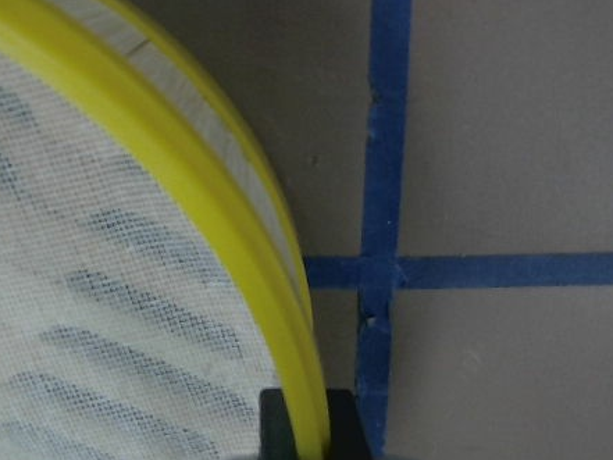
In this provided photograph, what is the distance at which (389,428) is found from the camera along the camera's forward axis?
0.201 meters

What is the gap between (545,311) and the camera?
0.190 m

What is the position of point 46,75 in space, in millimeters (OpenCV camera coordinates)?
(-40, -24, 95)

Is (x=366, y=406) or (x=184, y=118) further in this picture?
(x=366, y=406)

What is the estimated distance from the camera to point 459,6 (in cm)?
15.6

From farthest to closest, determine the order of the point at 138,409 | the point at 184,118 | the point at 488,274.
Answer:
the point at 488,274
the point at 138,409
the point at 184,118

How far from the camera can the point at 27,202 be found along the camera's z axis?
143mm

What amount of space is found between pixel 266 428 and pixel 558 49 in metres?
0.114

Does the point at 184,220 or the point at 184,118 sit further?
the point at 184,220

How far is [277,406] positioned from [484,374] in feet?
0.251

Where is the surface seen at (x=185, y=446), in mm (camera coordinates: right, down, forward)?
(-30, 54, 163)

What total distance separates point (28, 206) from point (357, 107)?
0.272ft

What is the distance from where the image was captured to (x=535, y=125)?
0.169m

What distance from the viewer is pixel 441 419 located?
20.1 centimetres

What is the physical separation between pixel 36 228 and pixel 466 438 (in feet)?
0.460

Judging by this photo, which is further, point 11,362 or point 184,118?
point 11,362

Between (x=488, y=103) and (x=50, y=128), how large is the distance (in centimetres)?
10.6

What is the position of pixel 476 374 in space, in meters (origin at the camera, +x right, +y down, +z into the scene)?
(0.049, 0.042, 0.196)

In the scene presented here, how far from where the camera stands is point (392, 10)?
15.5cm

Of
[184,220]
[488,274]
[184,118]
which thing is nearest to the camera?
[184,118]

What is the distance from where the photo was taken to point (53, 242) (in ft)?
0.482

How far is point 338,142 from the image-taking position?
166 millimetres

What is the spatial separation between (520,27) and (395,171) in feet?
0.151
